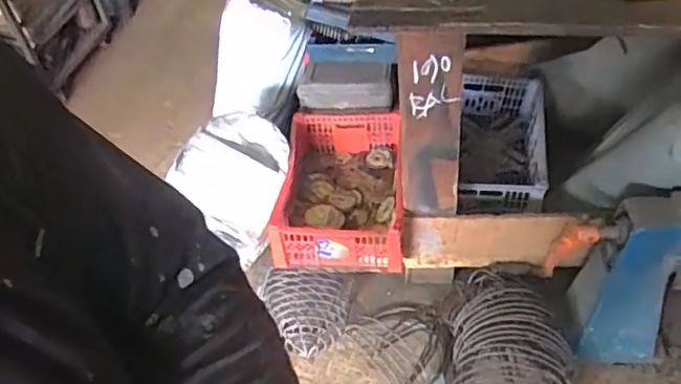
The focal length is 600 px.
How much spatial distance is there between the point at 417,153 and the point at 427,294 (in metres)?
0.426

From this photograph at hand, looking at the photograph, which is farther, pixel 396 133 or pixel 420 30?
pixel 396 133

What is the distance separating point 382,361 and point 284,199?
0.451 metres

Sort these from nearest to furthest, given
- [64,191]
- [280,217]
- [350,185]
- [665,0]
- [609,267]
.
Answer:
[64,191]
[665,0]
[609,267]
[280,217]
[350,185]

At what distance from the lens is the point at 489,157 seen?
167.3cm

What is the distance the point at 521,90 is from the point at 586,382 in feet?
2.539

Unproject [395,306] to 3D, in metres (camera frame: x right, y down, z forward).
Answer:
(0.140, 0.291, 1.523)

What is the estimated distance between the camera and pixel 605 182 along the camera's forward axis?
1.328 metres

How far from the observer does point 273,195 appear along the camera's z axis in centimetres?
149.6

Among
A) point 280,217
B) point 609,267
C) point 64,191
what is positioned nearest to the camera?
point 64,191

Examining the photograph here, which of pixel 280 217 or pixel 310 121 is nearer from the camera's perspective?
pixel 280 217

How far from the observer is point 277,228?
4.633 ft

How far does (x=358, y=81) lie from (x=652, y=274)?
3.071 ft

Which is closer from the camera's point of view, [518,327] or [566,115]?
[518,327]

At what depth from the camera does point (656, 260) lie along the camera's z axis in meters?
1.179

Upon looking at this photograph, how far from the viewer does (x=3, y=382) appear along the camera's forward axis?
196 millimetres

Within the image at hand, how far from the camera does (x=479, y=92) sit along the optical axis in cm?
171.4

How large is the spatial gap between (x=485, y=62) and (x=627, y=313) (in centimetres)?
102.6

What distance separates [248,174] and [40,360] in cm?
128.5

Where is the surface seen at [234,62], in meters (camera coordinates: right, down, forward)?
(-0.302, -0.367, 1.703)

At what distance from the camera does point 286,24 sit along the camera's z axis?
1.616m

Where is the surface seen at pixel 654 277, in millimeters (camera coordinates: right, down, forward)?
(626, 170, 1195)

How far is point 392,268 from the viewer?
1.467 meters
